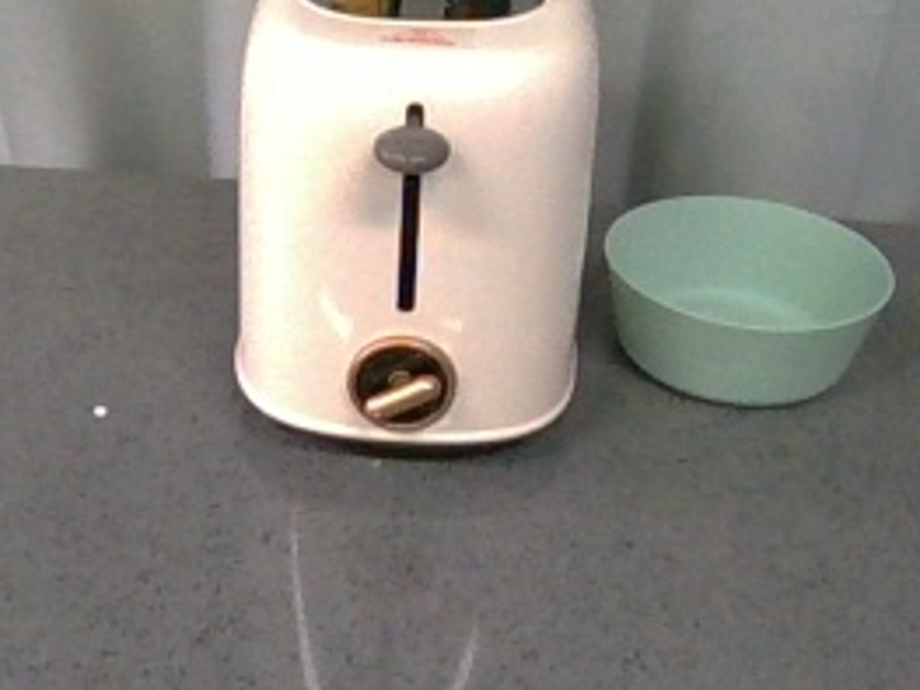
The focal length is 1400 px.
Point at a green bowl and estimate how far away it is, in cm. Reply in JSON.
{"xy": [750, 278], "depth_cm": 64.5}
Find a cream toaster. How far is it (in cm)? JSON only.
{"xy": [418, 145], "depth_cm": 44.8}
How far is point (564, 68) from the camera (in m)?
0.47
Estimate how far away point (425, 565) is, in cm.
49.0
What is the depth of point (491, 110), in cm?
45.7
